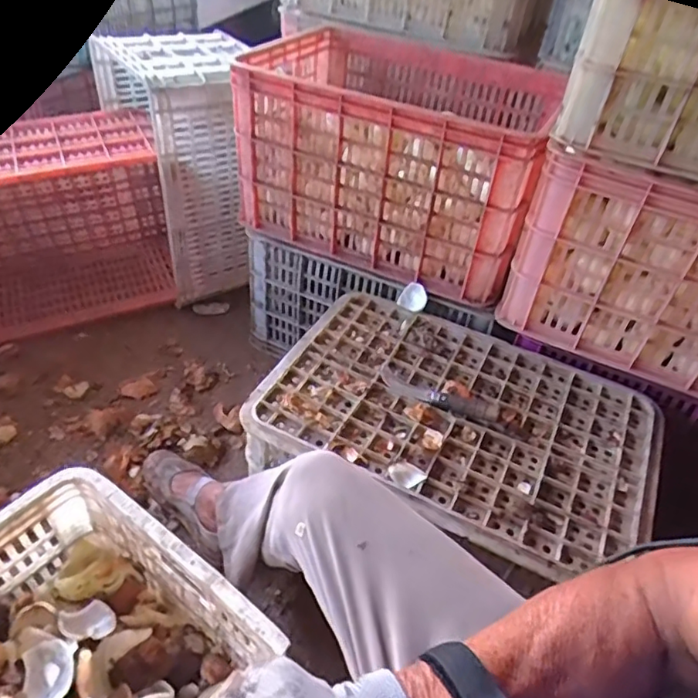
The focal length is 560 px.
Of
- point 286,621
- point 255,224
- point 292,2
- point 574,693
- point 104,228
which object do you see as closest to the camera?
point 574,693

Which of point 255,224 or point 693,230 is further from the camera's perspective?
point 255,224

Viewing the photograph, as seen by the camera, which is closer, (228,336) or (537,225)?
(537,225)

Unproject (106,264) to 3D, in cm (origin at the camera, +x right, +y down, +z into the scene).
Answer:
(-62.7, -21.9, 145.8)

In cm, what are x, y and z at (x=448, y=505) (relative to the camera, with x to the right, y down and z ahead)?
(12.0, 18.8, 67.8)

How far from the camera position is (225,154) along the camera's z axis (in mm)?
1175

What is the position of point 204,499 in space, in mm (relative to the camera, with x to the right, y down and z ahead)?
(-220, 229, 856)

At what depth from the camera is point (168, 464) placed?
0.95m

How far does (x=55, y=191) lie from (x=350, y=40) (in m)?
0.77

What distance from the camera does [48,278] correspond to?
142.0 centimetres

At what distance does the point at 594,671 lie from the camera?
318mm

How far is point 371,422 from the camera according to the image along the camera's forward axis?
2.524ft

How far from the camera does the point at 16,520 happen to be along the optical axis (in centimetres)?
61.2

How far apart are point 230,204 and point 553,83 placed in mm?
696

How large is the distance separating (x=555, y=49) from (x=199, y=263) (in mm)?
840

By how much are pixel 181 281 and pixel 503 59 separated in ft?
2.69

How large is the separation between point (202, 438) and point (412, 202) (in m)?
0.57

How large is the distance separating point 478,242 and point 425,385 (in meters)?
0.24

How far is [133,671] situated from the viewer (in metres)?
0.59

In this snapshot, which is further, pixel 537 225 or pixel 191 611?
pixel 537 225

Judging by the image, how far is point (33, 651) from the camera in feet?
1.91

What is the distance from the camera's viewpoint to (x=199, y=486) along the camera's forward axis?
2.919ft

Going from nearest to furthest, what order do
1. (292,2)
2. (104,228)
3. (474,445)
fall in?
(474,445)
(292,2)
(104,228)
